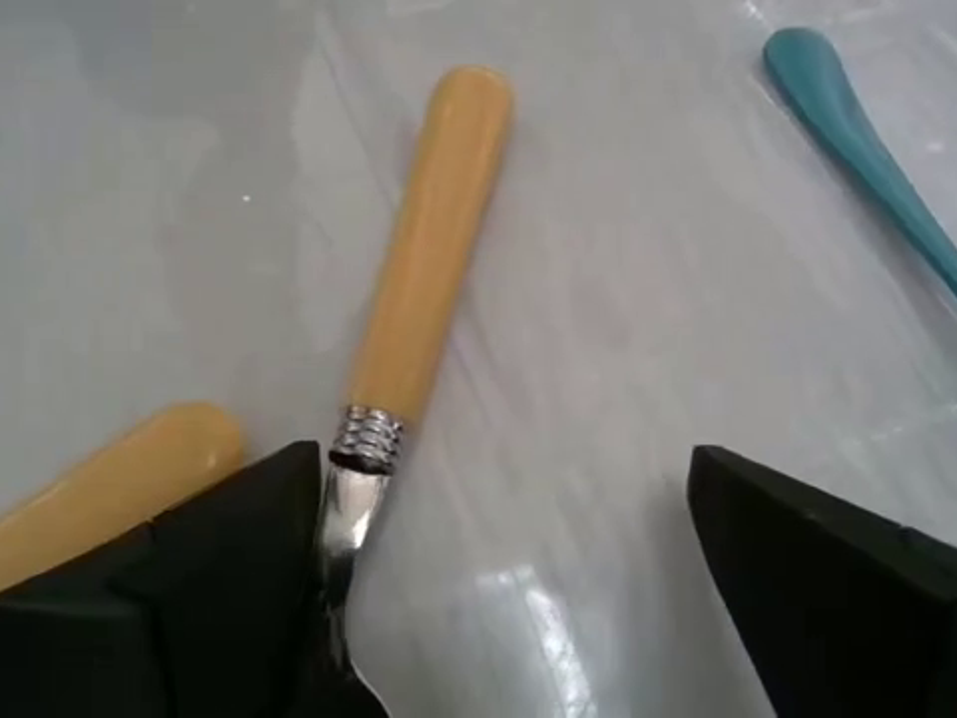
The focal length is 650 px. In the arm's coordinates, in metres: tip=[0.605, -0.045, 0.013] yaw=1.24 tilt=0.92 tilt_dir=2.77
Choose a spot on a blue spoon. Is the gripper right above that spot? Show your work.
Blue spoon: at (804, 62)
Spot straight below the gripper: (509, 472)
Error right in the image ≈ 0.077 m
Error up in the image ≈ 0.104 m
Image right, in the arm's axes = (cos(yaw), sin(yaw)) = (cos(1.24), sin(1.24)) = (0.325, 0.946)
Image up, in the arm's axes = (-sin(yaw), cos(yaw)) = (-0.946, 0.325)
Move = error right × image right + error up × image up = 0.077 × (0.325, 0.946) + 0.104 × (-0.946, 0.325) = (-0.073, 0.107) m
New position = tip + move = (0.605, -0.045) + (-0.073, 0.107) = (0.532, 0.062) m
Distance to move = √((-0.073)² + 0.107²) = 0.130 m
Lined up (within 0.02 m)? 0.130 ≥ 0.02, so no
